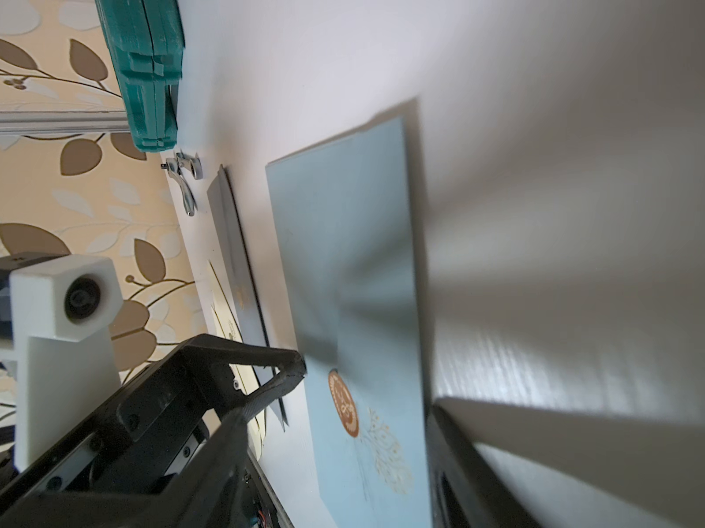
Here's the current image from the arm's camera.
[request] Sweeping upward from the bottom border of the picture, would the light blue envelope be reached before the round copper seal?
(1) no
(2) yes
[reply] 1
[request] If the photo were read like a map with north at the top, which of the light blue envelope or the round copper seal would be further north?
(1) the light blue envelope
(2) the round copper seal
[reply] 1
